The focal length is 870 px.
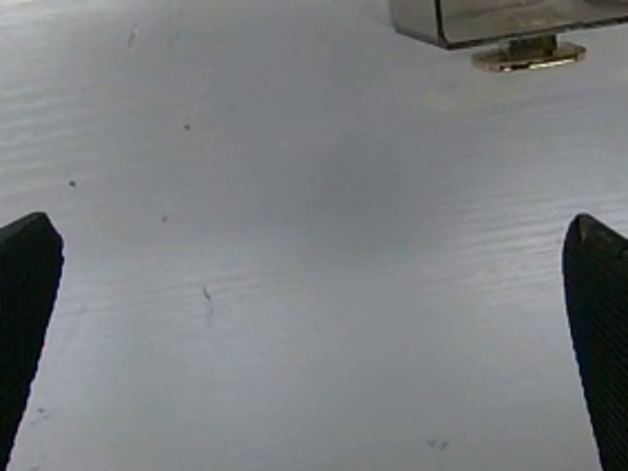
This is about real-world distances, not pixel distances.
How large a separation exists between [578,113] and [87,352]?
21.7cm

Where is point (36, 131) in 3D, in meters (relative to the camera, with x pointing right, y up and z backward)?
(-0.100, 0.038, -0.314)

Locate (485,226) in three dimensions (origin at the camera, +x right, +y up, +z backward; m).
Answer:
(0.070, 0.004, -0.357)

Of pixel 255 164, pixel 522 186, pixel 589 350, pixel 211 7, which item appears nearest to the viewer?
pixel 589 350

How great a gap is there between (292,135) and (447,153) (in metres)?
0.063

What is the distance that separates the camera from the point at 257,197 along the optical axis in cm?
33.6

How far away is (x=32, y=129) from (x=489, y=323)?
7.86 inches

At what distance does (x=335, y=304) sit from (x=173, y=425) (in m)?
0.080

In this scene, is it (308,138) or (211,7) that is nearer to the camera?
(211,7)

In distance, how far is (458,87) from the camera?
13.28 inches

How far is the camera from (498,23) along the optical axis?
28.7cm

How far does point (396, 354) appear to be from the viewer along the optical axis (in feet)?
1.207

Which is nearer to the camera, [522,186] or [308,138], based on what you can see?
[308,138]

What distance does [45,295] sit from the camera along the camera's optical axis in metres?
0.147

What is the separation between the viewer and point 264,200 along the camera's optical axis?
337 millimetres

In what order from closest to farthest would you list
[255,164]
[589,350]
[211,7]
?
[589,350]
[211,7]
[255,164]

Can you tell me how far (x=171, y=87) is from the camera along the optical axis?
12.51 inches

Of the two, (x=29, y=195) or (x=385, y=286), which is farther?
(x=385, y=286)

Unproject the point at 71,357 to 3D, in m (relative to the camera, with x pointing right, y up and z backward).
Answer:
(-0.092, -0.046, -0.343)

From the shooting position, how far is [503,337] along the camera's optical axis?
374 millimetres

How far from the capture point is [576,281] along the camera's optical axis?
138mm

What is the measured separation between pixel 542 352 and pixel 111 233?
0.619 feet

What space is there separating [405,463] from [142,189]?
0.164 m
